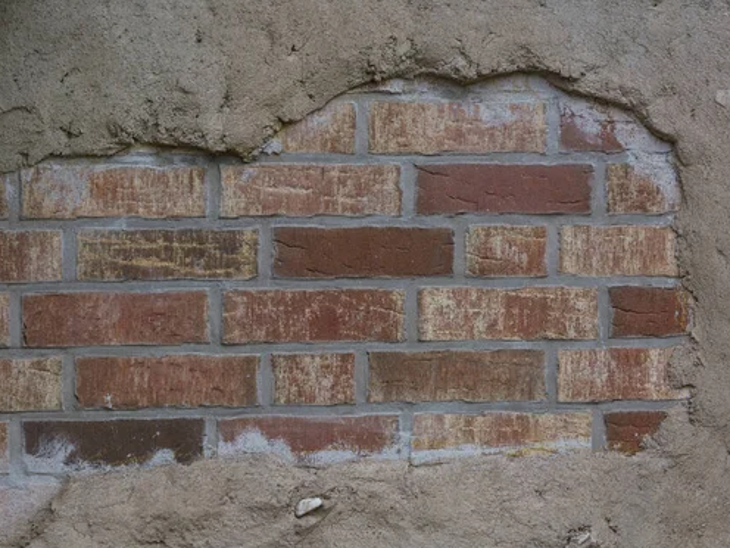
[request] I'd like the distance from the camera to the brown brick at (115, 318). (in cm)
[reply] about 167.1 centimetres
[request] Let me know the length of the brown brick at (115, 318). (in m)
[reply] about 0.230 metres
